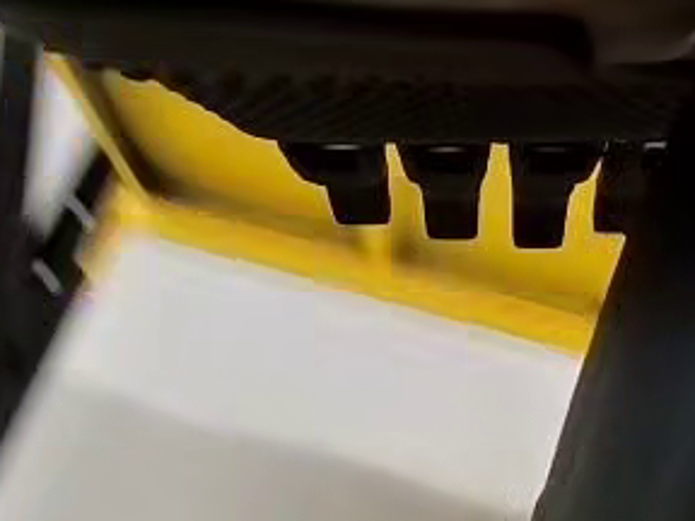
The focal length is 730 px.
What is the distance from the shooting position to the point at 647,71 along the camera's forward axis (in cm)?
5.5

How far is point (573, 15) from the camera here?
0.052 metres

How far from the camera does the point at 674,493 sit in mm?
52

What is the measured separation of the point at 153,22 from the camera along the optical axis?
0.203 feet

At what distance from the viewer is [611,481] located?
2.26 inches

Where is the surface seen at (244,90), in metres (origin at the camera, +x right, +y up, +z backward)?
(-0.010, 0.018, -0.081)

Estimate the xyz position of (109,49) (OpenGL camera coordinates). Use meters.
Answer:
(-0.019, 0.017, -0.065)

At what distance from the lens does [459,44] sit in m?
0.057

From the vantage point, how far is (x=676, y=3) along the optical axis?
49mm

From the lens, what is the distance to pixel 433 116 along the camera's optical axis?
81 mm

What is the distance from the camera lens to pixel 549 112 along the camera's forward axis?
73 millimetres

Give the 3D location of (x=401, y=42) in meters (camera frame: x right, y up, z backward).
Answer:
(0.004, 0.017, -0.058)
